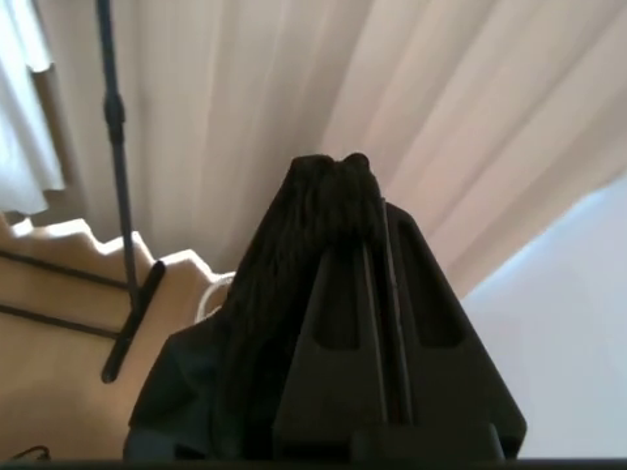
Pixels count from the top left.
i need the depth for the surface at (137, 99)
~98.1 cm
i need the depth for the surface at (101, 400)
~120.3 cm
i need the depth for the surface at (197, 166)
~118.7 cm
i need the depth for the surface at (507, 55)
~74.0 cm
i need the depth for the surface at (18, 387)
~117.2 cm
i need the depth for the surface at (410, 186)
~103.3 cm
